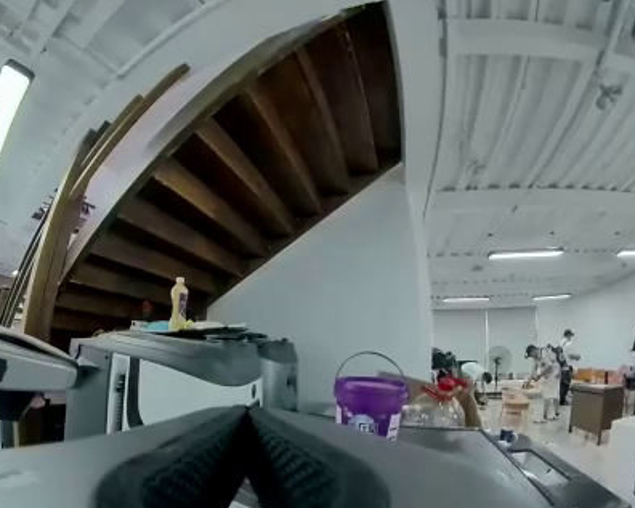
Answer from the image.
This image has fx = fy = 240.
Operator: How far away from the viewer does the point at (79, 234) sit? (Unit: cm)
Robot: 90.4 cm.
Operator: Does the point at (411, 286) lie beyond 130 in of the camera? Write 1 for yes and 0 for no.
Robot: 0
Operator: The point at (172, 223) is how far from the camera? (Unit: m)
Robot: 1.250 m.
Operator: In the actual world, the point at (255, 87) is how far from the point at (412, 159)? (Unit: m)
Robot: 1.233 m.
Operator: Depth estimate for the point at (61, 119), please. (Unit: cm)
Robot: 114.5 cm.
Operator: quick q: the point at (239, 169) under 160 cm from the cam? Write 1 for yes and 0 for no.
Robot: 1
